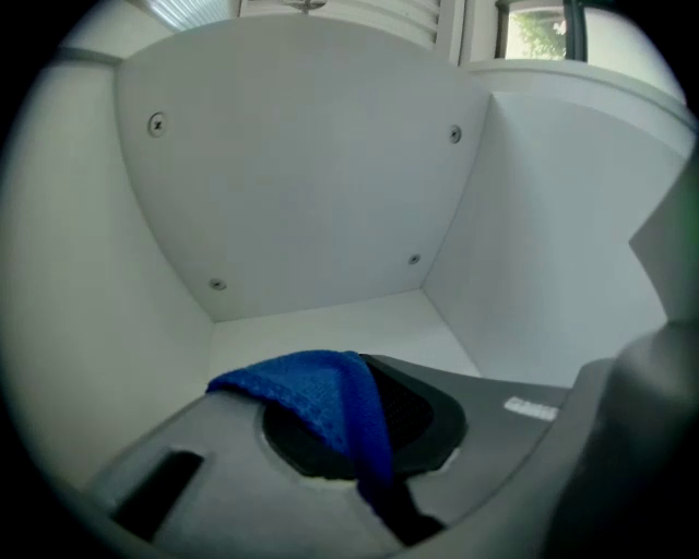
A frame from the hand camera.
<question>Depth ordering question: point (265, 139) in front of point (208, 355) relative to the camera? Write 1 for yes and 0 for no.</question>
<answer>1</answer>
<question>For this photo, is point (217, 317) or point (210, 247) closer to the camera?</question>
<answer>Point (210, 247).</answer>
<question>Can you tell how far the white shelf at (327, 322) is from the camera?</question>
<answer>17.5 cm.</answer>
